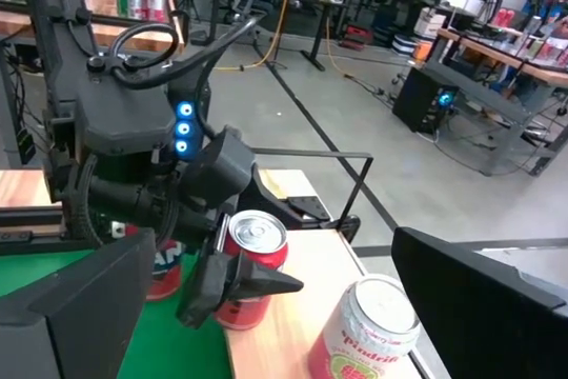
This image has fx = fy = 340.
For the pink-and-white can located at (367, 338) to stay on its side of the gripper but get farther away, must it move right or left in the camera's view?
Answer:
Right
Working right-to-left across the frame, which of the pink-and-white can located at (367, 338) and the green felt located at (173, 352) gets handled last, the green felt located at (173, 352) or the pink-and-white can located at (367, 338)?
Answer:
The green felt
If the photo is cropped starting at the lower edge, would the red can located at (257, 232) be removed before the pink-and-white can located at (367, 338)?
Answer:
No
